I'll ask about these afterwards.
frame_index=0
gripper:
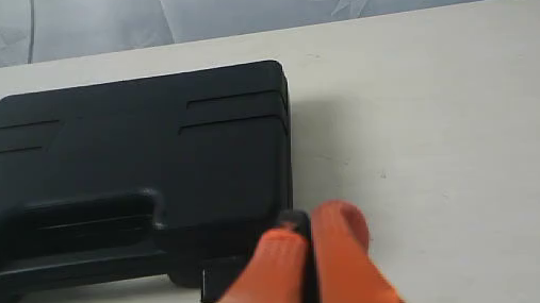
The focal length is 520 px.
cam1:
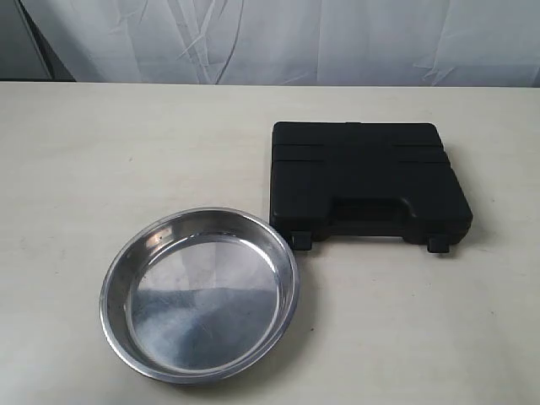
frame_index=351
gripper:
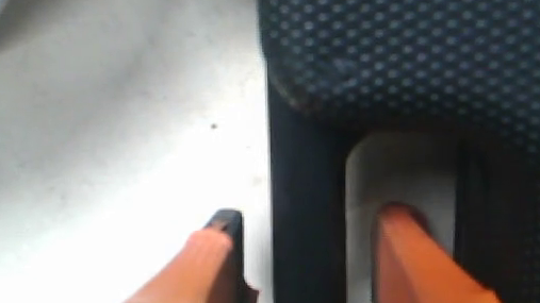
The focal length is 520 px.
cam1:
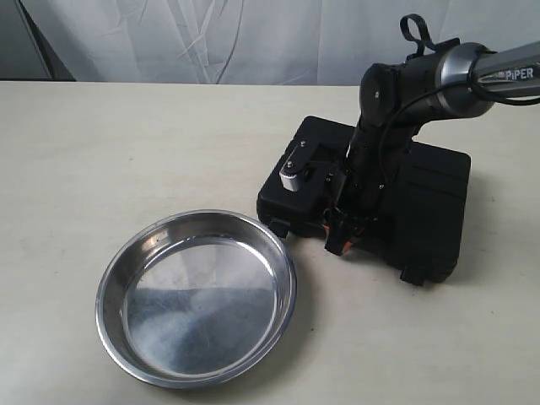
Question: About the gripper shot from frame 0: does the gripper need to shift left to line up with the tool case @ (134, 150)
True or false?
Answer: True

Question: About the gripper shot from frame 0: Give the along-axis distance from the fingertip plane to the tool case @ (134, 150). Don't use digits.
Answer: Twenty-six centimetres

